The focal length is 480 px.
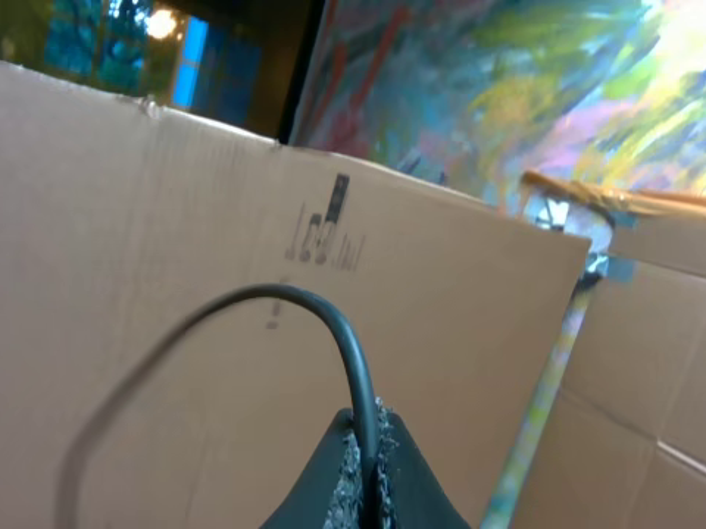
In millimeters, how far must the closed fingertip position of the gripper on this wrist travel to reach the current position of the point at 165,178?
493

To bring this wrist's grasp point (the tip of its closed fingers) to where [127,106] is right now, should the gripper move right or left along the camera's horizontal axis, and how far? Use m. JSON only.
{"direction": "left", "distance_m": 0.231}

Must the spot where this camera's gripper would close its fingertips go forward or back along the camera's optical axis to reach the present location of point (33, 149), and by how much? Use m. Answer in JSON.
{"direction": "forward", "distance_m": 0.372}

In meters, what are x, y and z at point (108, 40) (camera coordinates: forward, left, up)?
(2.306, 1.158, 1.064)

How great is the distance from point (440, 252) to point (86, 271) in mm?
478

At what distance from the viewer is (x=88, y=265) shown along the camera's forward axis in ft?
1.69

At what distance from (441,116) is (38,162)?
3.878 ft

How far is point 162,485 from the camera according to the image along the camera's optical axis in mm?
630

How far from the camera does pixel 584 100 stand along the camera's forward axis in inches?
41.72

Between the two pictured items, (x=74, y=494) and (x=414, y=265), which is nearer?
(x=74, y=494)

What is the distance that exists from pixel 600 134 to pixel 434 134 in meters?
0.55

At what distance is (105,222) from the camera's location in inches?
20.10

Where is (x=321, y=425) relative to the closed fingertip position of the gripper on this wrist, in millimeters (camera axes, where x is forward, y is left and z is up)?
(638, 51, -212)

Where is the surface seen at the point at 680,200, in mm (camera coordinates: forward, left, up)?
(868, -618, 121)

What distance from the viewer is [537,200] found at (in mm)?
1121

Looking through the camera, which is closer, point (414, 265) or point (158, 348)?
point (158, 348)

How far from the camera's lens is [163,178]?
1.721ft

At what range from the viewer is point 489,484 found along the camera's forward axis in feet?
3.38

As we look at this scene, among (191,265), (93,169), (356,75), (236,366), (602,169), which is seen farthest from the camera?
(356,75)

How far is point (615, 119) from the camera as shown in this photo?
0.99m

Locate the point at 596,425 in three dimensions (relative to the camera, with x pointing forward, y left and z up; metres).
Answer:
(0.947, -0.497, -0.329)

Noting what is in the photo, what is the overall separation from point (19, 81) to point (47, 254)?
16.5 centimetres

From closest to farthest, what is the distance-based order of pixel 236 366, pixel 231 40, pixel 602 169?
1. pixel 236 366
2. pixel 602 169
3. pixel 231 40

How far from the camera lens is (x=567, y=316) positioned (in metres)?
1.03

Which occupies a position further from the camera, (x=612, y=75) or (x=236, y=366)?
(x=612, y=75)

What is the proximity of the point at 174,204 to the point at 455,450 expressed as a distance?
700 mm

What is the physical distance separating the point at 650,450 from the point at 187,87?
99.46 inches
